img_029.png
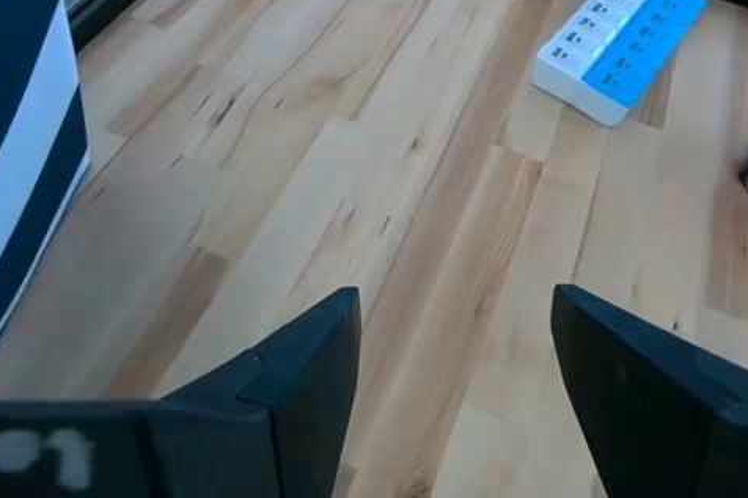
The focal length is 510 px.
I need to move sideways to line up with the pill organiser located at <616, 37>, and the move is 170 mm to the right.
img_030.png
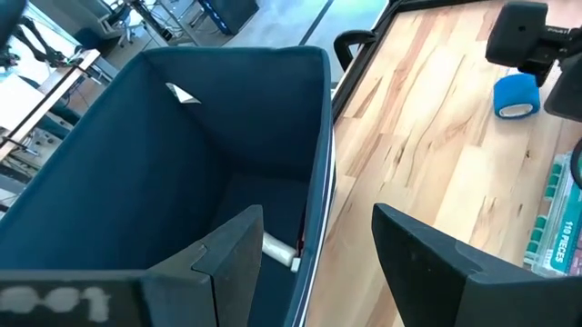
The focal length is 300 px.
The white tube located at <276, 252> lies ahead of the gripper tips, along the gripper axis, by 265 mm.
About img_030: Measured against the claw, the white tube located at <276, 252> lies left.
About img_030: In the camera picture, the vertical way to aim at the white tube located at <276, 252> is down.
